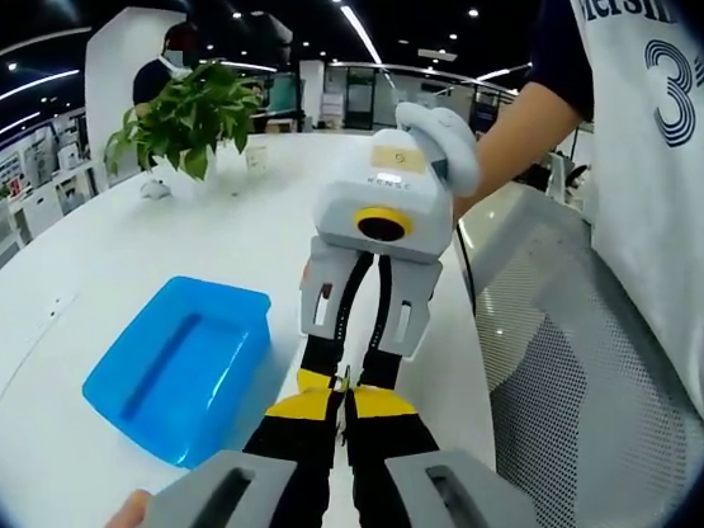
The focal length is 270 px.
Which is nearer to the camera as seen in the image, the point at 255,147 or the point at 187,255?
the point at 187,255

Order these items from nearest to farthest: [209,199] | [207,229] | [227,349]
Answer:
[227,349] → [207,229] → [209,199]

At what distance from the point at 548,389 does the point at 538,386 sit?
16 mm

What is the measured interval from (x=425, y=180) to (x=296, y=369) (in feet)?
0.648

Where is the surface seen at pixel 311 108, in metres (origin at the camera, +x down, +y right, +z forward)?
(-3.793, -0.947, 5.711)

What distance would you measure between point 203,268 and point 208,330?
129mm

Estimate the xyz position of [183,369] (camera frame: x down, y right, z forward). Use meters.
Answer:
(0.102, -0.161, 0.207)

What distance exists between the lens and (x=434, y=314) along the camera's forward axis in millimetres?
305

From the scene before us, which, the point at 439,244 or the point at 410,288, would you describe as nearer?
the point at 439,244

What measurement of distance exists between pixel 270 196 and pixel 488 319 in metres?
0.514

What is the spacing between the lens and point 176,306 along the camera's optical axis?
245mm

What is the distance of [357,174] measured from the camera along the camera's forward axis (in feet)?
0.374

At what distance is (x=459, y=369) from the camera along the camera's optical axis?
239 mm

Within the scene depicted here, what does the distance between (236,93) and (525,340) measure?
0.712m

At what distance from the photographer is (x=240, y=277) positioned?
0.338m

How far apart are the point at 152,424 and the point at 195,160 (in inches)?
20.22

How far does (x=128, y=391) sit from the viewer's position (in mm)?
162

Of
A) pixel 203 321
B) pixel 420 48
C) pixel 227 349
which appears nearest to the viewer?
pixel 227 349

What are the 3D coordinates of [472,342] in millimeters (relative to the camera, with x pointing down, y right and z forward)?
(86, 135, 269)

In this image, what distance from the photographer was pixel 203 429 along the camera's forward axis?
13.2cm

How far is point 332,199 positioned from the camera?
4.76 inches

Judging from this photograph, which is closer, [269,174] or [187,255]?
[187,255]

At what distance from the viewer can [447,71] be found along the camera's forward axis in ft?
15.806
